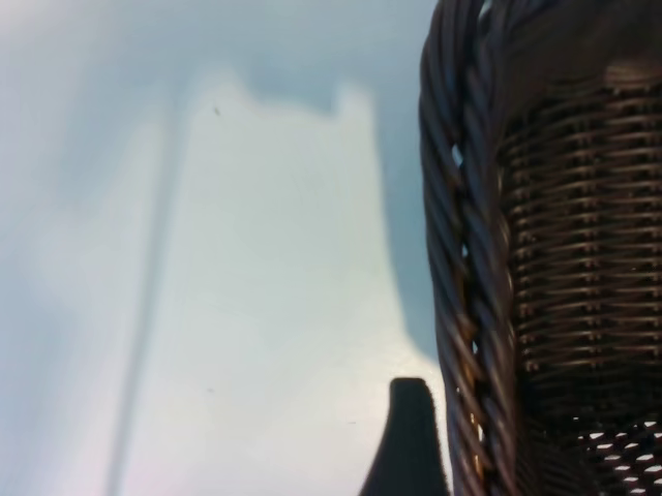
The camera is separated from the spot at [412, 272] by 24.5 centimetres.
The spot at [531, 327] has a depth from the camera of 24.7 centimetres.
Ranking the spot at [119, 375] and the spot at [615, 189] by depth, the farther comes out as the spot at [119, 375].
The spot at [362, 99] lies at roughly 23.0 centimetres from the camera.
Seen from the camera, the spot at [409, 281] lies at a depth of 24.6 centimetres.
